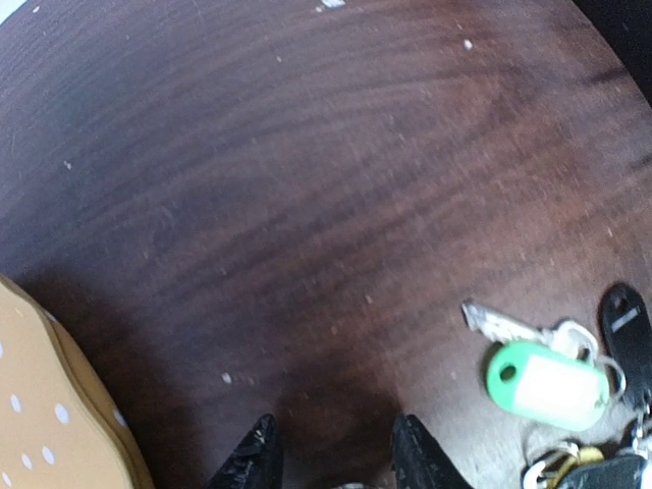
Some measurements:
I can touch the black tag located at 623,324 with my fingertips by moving 10.0cm right, 2.7cm up and 0.9cm forward.
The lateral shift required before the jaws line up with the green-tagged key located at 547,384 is 6.4cm right.
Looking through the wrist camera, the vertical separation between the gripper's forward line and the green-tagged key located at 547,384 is 1.4cm up.
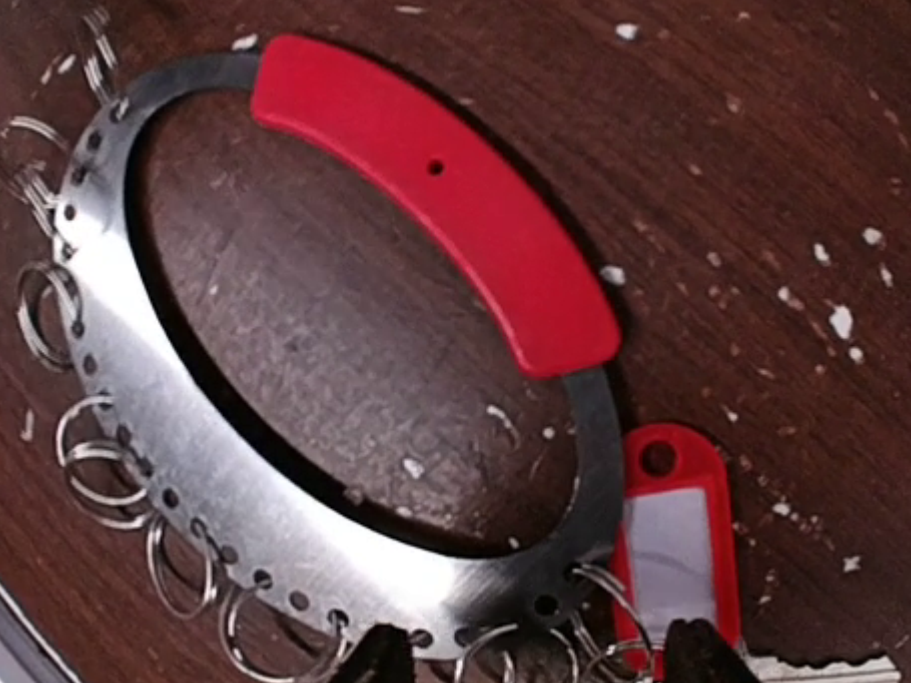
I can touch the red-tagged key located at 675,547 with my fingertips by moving 2.4cm right, 0.4cm up and 1.9cm forward.
